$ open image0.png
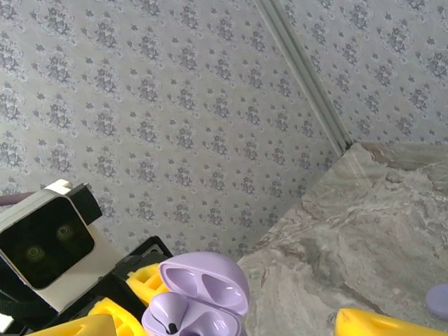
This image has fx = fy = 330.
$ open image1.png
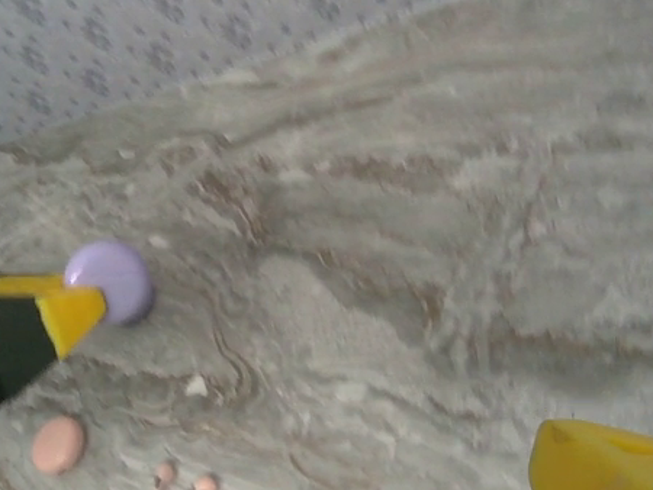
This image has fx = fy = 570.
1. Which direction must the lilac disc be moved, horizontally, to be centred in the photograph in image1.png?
Right.
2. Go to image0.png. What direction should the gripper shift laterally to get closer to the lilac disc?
Right.
